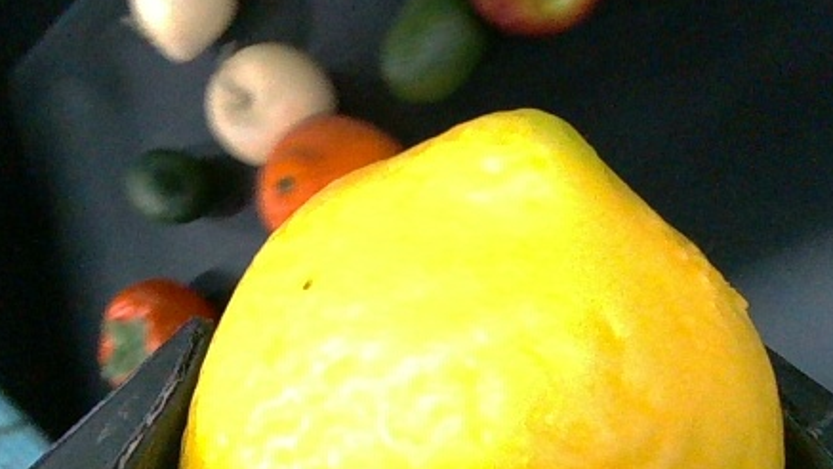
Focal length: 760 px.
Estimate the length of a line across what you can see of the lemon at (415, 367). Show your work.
Actual size: about 5.7 cm
Opposite edges: (203, 367), (771, 367)
Size in pixels = 771 - 203 = 568 px
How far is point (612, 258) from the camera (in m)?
0.07
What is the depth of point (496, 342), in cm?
6.4
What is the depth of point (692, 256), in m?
0.07
